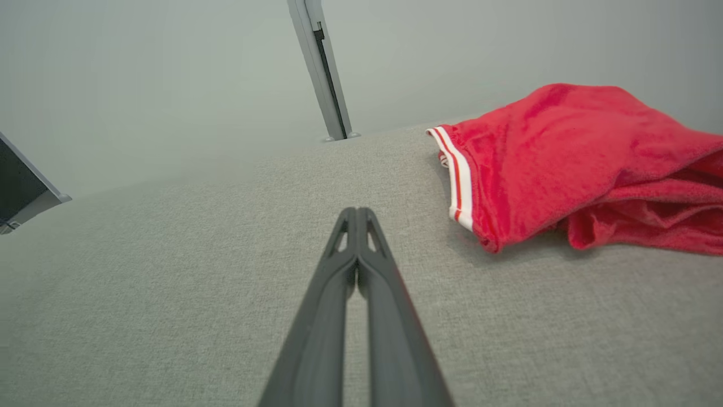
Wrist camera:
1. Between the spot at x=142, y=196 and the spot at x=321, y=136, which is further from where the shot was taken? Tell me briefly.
I think the spot at x=321, y=136.
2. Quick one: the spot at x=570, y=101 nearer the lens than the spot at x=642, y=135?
No
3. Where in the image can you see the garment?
x=565, y=158
